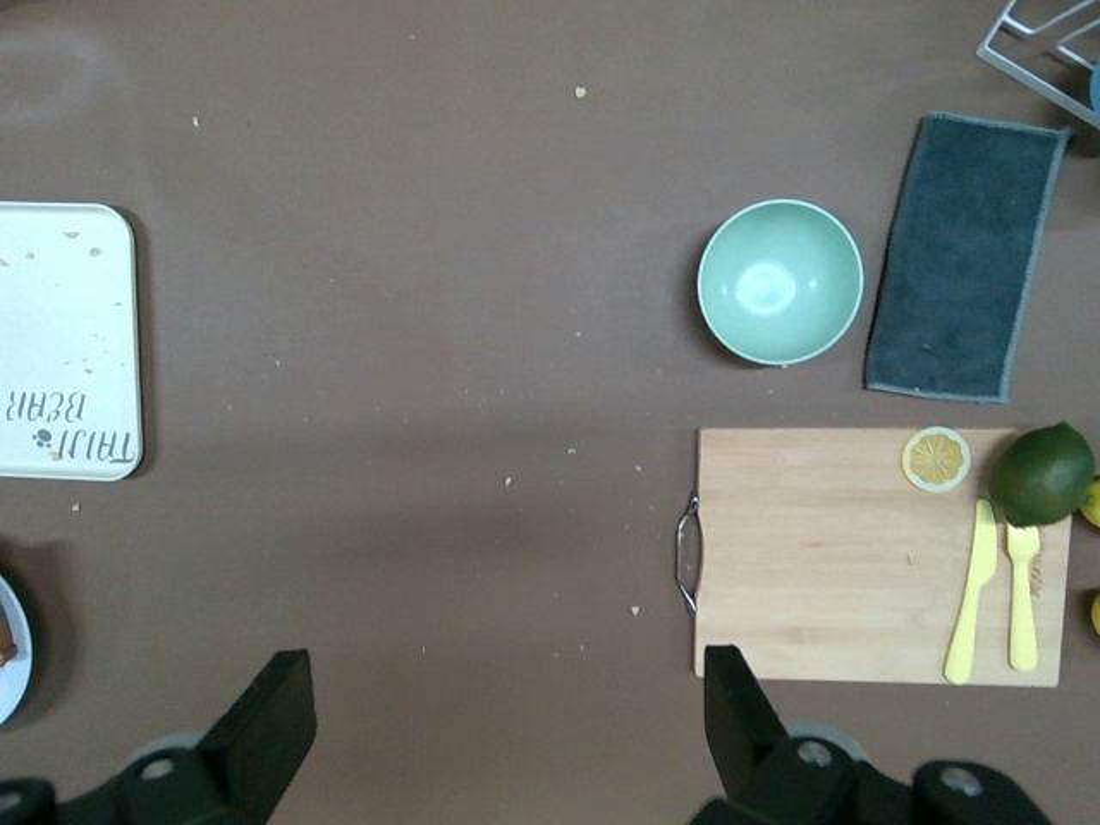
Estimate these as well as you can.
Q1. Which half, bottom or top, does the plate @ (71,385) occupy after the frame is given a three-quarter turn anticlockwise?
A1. top

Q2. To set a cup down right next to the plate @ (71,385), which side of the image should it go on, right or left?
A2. left

